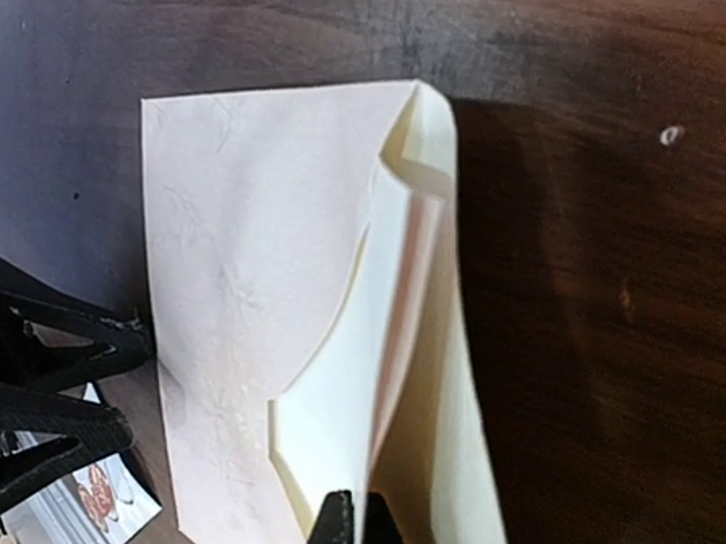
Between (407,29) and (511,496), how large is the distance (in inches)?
3.41

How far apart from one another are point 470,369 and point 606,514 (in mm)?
36

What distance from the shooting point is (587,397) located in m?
0.08

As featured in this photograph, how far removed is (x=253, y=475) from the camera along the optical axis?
14.8 cm

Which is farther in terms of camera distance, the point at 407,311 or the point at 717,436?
the point at 407,311

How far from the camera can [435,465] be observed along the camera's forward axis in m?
0.10

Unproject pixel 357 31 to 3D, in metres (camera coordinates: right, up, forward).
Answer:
(-0.001, 0.045, 0.096)

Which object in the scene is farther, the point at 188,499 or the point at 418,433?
the point at 188,499

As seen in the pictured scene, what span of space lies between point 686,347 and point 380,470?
0.06 m

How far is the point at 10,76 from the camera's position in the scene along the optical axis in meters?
0.24

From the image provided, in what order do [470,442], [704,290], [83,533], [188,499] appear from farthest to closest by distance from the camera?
[83,533], [188,499], [470,442], [704,290]

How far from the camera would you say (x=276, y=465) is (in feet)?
0.45

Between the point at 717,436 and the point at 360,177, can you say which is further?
the point at 360,177

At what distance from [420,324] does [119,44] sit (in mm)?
135

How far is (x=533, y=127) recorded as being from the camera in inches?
3.12

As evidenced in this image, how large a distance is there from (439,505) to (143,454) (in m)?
0.15

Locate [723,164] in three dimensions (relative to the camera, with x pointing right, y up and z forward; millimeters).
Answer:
(49, 13, 62)

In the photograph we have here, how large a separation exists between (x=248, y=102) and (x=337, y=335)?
0.06 metres

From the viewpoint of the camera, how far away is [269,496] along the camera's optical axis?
0.478ft

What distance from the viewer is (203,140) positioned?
13.2cm

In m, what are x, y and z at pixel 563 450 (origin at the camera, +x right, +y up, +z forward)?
(0.034, -0.031, 0.087)

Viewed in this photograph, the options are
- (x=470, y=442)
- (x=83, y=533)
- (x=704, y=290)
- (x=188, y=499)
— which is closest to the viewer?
(x=704, y=290)

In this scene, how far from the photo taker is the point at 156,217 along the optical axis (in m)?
0.15
